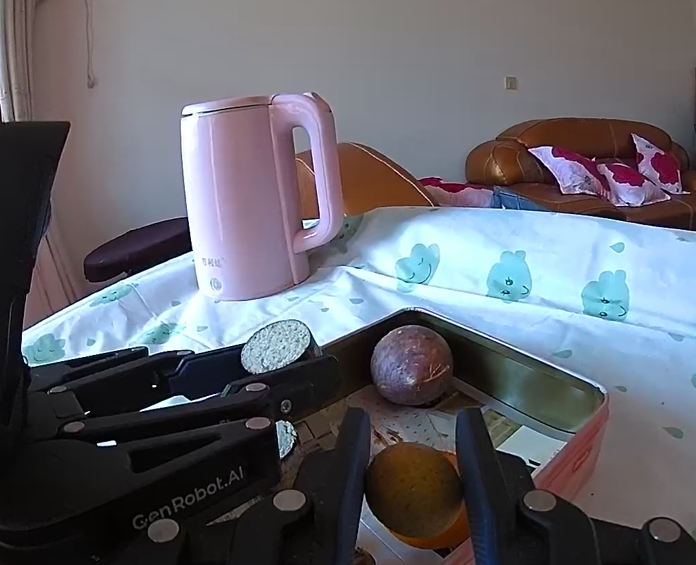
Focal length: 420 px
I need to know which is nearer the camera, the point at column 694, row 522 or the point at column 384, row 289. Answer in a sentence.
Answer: I'd say the point at column 694, row 522.
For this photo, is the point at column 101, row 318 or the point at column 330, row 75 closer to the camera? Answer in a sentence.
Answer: The closer one is the point at column 101, row 318.
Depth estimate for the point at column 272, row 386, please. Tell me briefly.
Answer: Close to 0.146 meters.
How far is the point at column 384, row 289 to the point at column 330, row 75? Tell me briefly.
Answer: approx 2.072 meters
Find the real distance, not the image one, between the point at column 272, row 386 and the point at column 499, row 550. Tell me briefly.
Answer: Roughly 0.102 meters.
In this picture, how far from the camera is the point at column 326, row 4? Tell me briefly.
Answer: 1.989 meters.
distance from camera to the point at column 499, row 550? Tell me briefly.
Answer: 0.060 meters or so.
